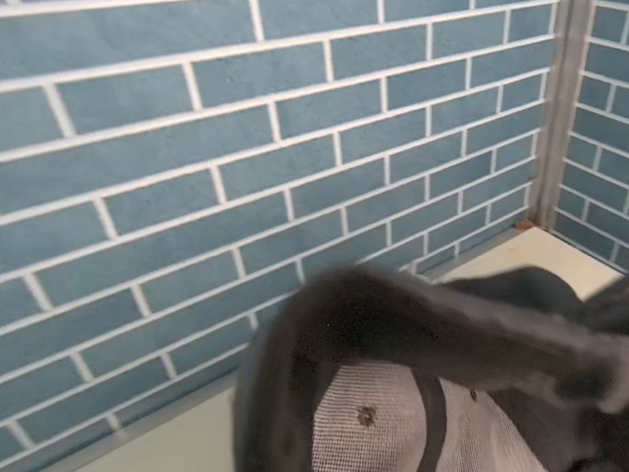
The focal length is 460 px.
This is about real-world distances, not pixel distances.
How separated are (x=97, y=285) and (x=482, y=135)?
18.26 inches

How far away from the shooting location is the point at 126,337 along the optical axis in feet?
1.560

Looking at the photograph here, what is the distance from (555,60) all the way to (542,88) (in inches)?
1.53

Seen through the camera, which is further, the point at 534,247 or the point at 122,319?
the point at 534,247

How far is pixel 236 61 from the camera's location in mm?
421

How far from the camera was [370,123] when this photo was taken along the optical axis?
513 mm

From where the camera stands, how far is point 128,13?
0.373 meters

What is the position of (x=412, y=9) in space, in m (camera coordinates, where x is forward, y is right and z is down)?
(0.476, 0.103, -0.217)

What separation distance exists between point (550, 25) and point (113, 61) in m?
0.517

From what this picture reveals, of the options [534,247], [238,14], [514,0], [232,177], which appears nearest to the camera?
[238,14]

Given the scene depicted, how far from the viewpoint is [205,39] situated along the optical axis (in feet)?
1.324

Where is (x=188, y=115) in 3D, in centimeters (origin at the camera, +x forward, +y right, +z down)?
(42.0, -9.6, -9.1)

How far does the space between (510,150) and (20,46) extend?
54.8cm

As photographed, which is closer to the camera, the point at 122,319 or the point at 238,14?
the point at 238,14

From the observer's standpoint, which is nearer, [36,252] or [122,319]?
[36,252]

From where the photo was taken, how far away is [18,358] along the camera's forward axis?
43.4 centimetres

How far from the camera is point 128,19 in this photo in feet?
1.230

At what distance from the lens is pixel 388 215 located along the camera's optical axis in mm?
583

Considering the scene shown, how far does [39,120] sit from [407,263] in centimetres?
42.1

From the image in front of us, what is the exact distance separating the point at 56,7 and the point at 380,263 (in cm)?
39.5

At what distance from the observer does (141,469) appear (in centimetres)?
45.6

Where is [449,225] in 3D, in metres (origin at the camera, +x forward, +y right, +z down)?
(0.644, 0.195, -0.013)

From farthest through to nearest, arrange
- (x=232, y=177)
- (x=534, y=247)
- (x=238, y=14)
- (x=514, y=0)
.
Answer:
(x=534, y=247), (x=514, y=0), (x=232, y=177), (x=238, y=14)
